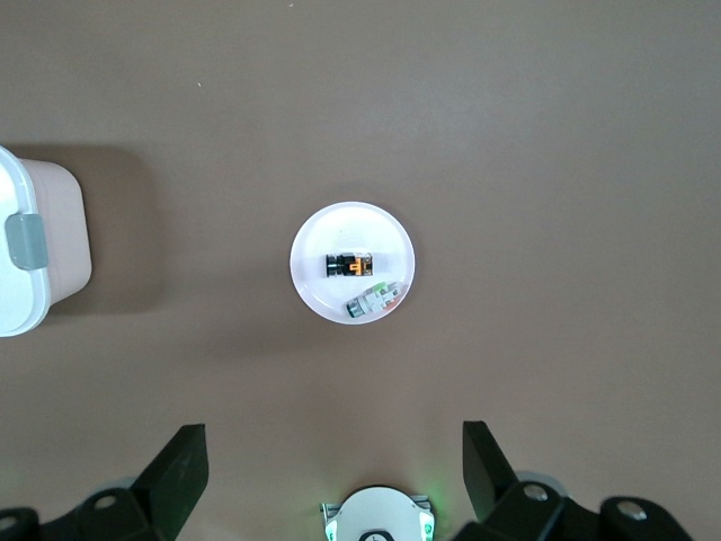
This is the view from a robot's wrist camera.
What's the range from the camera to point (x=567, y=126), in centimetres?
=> 61.3cm
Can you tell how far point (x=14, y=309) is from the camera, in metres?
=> 0.524m
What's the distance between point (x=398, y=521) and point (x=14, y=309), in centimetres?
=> 62.1cm
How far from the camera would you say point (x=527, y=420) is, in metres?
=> 0.712m
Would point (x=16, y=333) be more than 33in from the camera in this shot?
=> no
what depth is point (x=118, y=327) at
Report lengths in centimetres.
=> 69.5cm
